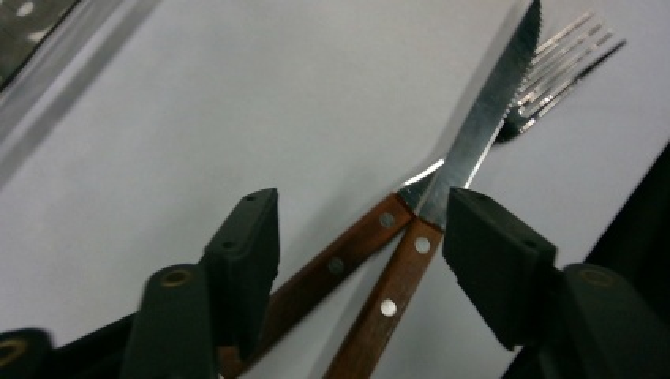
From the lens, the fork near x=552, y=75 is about 0.150 m away.
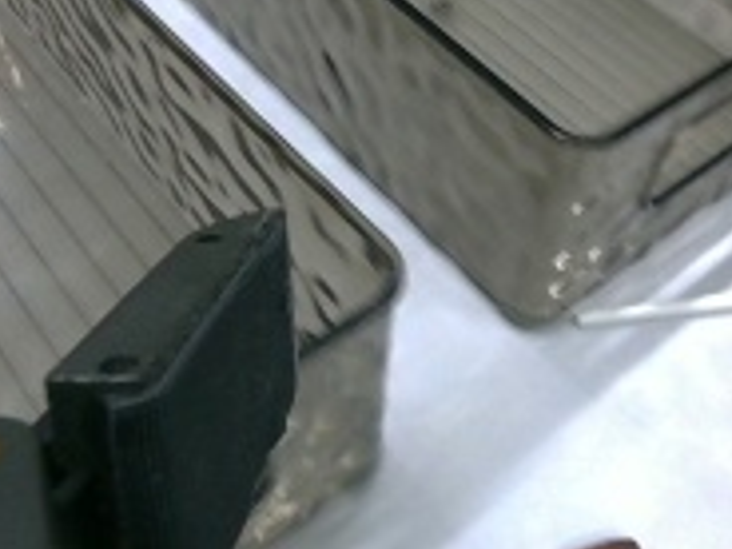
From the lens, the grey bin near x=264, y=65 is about 0.295 m away.
